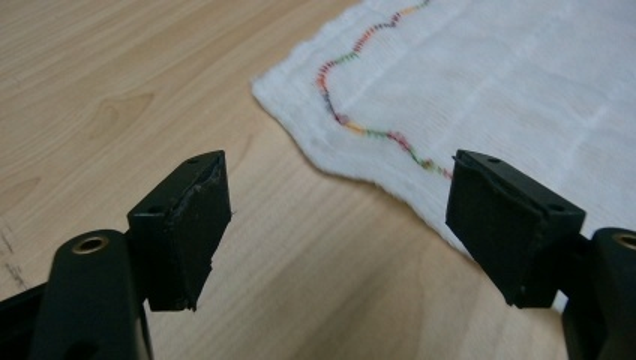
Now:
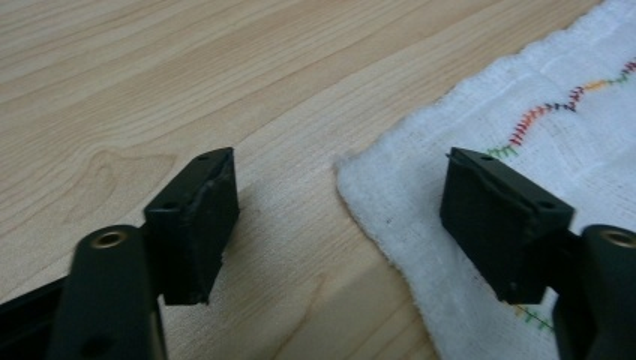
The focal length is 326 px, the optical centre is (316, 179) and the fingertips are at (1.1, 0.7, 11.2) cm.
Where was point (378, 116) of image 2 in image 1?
[275, 52]
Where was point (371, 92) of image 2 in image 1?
[269, 40]
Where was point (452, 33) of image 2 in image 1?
out of view
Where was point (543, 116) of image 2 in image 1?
[374, 32]
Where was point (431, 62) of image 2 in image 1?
[308, 16]
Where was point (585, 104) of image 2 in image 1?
[402, 22]
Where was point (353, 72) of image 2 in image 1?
[256, 32]
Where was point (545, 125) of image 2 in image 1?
[376, 37]
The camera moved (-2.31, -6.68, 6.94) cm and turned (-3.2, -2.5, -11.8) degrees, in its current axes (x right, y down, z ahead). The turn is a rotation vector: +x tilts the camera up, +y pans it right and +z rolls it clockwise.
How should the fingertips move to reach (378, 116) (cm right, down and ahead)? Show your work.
In image 1: (275, 52)
Lens distortion: small
With the camera's turn undone = (275, 52) rotated by (3.2, 2.5, 11.8) degrees = (318, 27)
Parallax in y = 27 − 116 = -89 px
Pixels from centre = 27 − 179 = -152 px
Depth = (focal length × move down − pixels from centre × move ahead) ÷ parallax = (326 × (-6.68) − (-152) × 6.94) ÷ (-89) = (-2177.68 − (-1054.88)) ÷ (-89) = -1122.8 ÷ (-89) = 12.6 cm
Right of the camera = (x − centre x) × depth ÷ focal length = (378 − 316) × 12.6 ÷ 326 = 2.4 cm
Down from the camera = (y − centre y) × depth ÷ focal length = (116 − 179) × 12.6 ÷ 326 = -2.4 cm
From the fingertips = (right, down, depth) − fingertips = (2.4, -2.4, 12.6) − (1.1, 0.7, 11.2) = (1.3, -3.1, 1.4) cm
Between the fingers? no
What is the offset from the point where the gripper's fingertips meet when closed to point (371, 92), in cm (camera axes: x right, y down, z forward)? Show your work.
In image 1: (269, 40)
Lens distortion: small
With the camera's turn undone = (269, 40) rotated by (3.2, 2.5, 11.8) degrees = (314, 13)
Parallax in y = 13 − 92 = -79 px
Pixels from centre = 13 − 179 = -166 px
Depth = (focal length × move down − pixels from centre × move ahead) ÷ parallax = (326 × (-6.68) − (-166) × 6.94) ÷ (-79) = (-2177.68 − (-1152.04)) ÷ (-79) = -1025.64 ÷ (-79) = 13.0 cm
Right of the camera = (x − centre x) × depth ÷ focal length = (371 − 316) × 13.0 ÷ 326 = 2.2 cm
Down from the camera = (y − centre y) × depth ÷ focal length = (92 − 179) × 13.0 ÷ 326 = -3.5 cm
From the fingertips = (right, down, depth) − fingertips = (2.2, -3.5, 13.0) − (1.1, 0.7, 11.2) = (1.1, -4.2, 1.8) cm
Between the fingers? no
